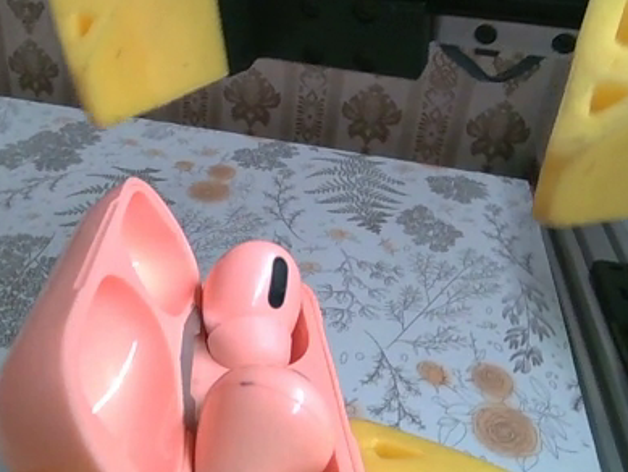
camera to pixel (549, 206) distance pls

9.6 cm.

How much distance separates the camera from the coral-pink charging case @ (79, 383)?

5.3 cm.

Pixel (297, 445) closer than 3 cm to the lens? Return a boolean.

False

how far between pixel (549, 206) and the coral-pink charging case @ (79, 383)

7.2 cm.

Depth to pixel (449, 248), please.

55.4 cm.

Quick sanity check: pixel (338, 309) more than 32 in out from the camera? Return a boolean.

False

